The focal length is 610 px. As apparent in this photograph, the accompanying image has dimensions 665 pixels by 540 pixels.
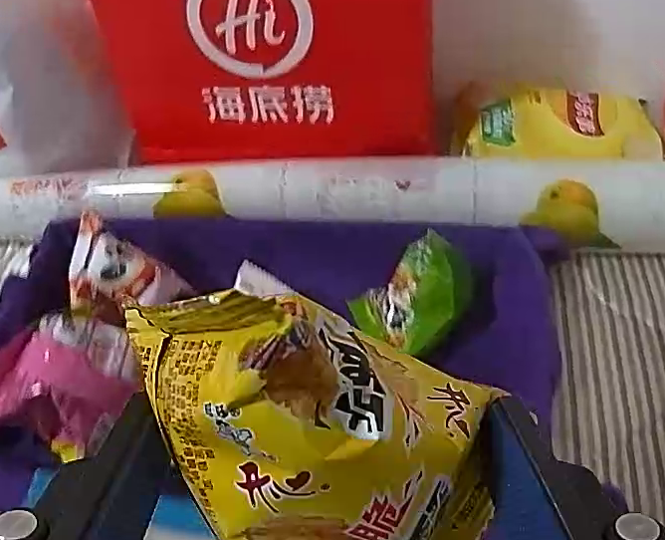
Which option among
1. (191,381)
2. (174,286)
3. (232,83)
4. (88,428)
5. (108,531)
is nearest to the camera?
(108,531)

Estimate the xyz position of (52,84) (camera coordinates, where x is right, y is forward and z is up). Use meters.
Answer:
(-0.211, 0.411, 0.138)

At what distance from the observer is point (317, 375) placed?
0.100m

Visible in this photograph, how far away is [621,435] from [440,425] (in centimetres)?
24.7

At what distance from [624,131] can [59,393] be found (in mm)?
425

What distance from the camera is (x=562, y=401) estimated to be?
324 millimetres

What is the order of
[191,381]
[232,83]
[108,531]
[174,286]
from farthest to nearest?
[232,83] → [174,286] → [191,381] → [108,531]

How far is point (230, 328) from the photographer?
0.346 feet

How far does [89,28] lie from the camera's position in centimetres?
42.6

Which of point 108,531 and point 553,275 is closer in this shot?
point 108,531

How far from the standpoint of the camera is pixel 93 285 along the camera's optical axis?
33.6 cm

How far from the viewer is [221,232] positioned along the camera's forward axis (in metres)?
0.409

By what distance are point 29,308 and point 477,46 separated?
1.312ft

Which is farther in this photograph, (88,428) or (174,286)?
(174,286)

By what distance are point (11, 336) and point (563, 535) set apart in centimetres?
36.5

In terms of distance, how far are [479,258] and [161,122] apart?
9.87 inches

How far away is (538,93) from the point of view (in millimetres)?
444

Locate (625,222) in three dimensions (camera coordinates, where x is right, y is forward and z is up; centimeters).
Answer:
(18.9, 36.2, 2.9)

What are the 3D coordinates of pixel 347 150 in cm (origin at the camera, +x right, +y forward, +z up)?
(1.1, 42.4, 8.3)

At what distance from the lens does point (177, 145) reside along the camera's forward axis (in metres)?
0.451

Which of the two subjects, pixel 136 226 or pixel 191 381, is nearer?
pixel 191 381

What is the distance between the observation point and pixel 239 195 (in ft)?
1.303

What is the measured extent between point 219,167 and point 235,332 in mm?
313
